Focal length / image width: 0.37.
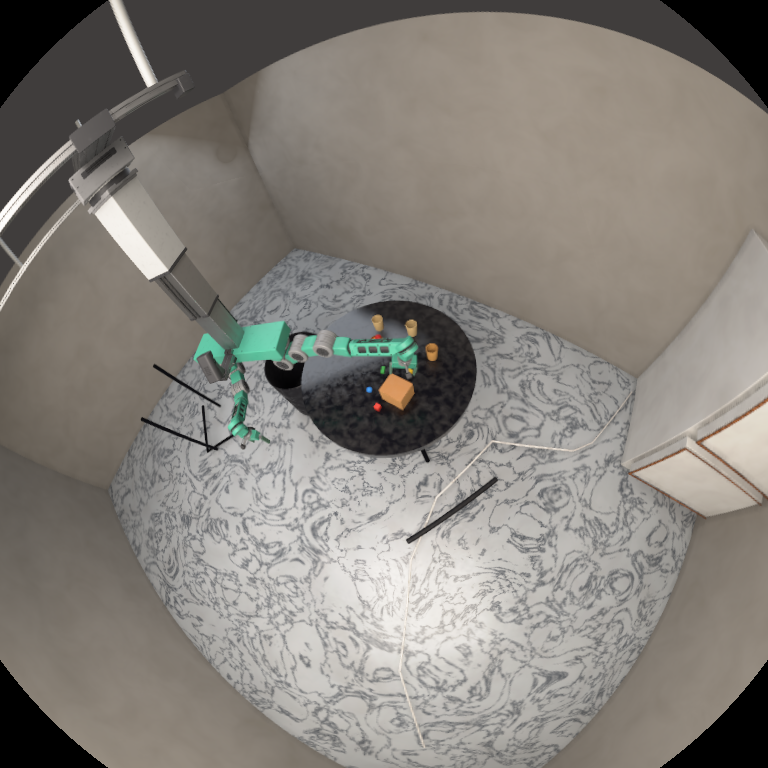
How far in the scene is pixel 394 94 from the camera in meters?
1.299

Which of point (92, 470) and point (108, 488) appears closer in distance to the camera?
point (92, 470)

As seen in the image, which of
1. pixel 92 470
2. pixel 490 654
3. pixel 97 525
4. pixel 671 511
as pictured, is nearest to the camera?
pixel 490 654

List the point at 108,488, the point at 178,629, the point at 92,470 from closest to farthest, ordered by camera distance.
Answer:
the point at 178,629, the point at 92,470, the point at 108,488

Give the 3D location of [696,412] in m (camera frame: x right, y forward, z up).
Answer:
(1.885, 0.961, -0.172)

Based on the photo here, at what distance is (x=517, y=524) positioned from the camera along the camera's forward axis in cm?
177.9

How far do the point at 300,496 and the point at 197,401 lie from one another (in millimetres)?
1807

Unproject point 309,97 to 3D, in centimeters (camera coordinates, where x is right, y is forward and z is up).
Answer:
(-65.7, 153.7, 252.6)

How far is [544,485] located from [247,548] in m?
2.522

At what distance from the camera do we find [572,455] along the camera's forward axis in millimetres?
1917

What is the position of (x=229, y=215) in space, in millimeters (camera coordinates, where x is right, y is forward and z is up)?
(-1937, 2772, 2112)

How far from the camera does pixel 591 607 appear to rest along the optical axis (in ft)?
4.235

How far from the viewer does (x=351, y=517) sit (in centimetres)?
203.2

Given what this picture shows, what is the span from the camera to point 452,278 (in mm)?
2738

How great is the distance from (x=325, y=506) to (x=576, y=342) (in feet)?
8.980

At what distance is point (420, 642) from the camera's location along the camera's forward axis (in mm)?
1469

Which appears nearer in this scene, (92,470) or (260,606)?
(260,606)

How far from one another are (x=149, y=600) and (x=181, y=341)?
3.154 m

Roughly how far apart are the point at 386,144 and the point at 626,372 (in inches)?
119.67

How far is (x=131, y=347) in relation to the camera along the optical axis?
242.0cm

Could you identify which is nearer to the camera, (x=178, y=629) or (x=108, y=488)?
(x=178, y=629)

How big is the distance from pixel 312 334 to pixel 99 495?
3790 mm

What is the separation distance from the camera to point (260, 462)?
2375 mm
